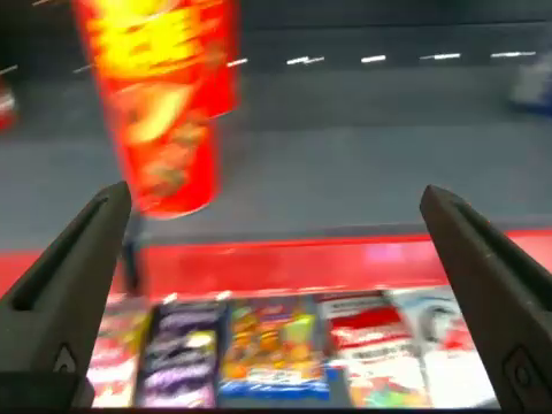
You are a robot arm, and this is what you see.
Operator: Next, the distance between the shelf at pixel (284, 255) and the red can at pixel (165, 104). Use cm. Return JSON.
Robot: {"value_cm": 12.7}
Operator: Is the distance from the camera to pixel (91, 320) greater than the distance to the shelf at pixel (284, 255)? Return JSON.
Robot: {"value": false}
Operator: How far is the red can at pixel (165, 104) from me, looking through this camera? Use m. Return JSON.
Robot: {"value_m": 0.223}
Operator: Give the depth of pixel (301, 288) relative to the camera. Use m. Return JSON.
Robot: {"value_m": 0.270}
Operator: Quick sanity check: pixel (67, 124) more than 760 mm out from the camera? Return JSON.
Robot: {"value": false}
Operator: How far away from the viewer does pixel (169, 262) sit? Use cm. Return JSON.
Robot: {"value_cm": 25.9}
